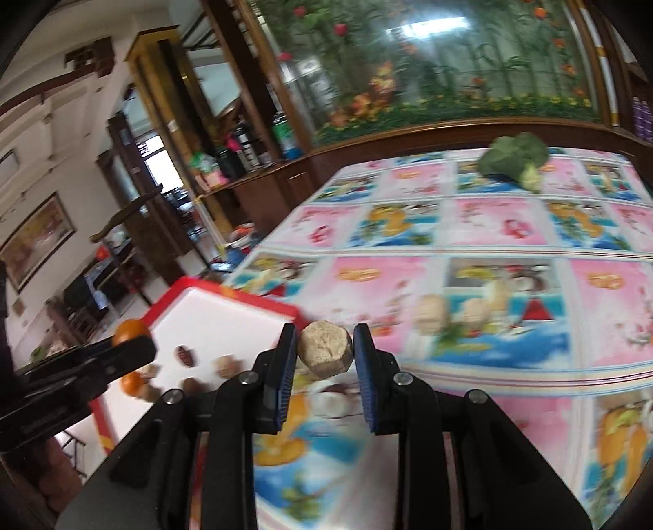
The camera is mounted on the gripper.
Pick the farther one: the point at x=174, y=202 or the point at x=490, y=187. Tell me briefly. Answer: The point at x=174, y=202, I'd say.
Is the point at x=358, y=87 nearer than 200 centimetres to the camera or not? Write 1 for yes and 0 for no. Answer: 1
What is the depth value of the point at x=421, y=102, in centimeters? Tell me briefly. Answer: About 98.3 centimetres from the camera.
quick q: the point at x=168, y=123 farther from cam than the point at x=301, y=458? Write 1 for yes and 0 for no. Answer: 1
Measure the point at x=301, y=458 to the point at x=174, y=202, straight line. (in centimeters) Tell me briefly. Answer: It comes to 409.9 centimetres.
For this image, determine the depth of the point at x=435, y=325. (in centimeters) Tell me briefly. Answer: 17.5 centimetres or so.
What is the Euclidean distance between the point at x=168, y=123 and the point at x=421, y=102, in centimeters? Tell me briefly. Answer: About 190.1 centimetres apart.
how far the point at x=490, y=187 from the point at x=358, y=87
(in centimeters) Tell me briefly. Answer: approx 107.6 centimetres
